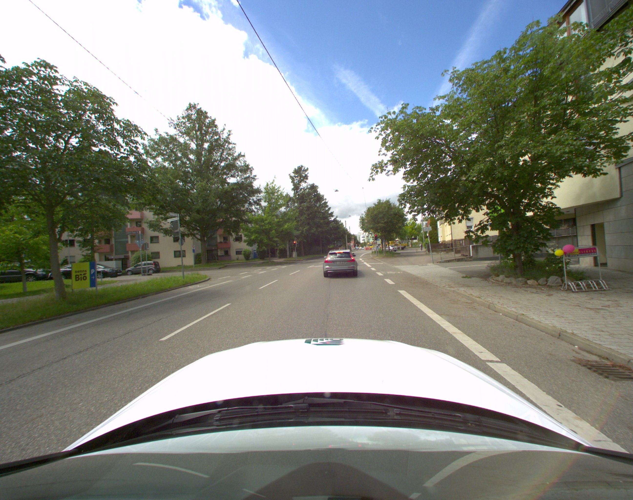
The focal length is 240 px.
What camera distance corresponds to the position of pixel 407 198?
10566 millimetres

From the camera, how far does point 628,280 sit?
7610 millimetres

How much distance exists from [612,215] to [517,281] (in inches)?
217

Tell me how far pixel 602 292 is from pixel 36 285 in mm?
29426

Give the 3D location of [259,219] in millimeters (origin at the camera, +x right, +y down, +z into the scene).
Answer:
(-7822, -3613, 30165)

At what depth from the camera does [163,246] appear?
4111 centimetres

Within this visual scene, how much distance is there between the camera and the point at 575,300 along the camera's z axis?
6108 millimetres

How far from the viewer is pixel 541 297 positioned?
657 centimetres

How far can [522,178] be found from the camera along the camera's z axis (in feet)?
28.3

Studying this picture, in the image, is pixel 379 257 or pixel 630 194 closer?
pixel 630 194

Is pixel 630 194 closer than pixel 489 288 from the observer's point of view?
No

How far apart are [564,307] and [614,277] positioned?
17.2 feet

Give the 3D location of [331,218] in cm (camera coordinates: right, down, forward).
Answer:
(261, -702, 5687)

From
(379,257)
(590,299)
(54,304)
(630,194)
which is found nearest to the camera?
(590,299)

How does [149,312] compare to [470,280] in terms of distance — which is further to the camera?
[470,280]

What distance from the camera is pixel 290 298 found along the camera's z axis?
754cm

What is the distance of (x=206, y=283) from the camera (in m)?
14.3

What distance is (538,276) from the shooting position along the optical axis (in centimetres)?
849

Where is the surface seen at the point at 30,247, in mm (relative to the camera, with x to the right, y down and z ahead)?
(-14256, -33, 11633)

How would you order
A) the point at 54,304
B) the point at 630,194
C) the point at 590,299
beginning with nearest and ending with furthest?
the point at 590,299
the point at 54,304
the point at 630,194

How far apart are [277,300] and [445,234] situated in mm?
37728

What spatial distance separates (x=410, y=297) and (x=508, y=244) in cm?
507

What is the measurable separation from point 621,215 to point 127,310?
720 inches
